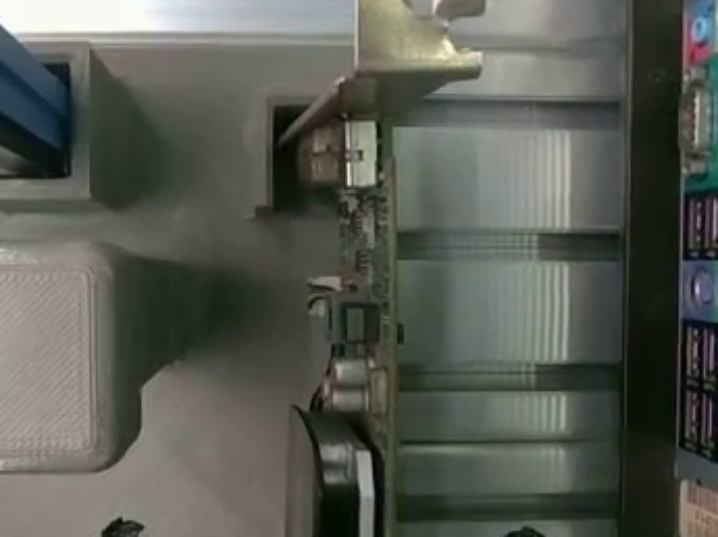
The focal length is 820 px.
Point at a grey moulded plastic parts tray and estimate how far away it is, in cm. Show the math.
Position in the image: (32, 344)
Edges: (41, 242), (41, 471)
Size in the image = 471 − 242 = 229 px
Actual size ≈ 2.8 cm
Distance from the camera = focal length × actual size / size in the image = 820 × 2.8 / 229 = 10.0 cm
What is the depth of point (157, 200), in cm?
23.8
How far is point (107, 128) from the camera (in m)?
0.215
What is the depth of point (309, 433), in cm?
17.6
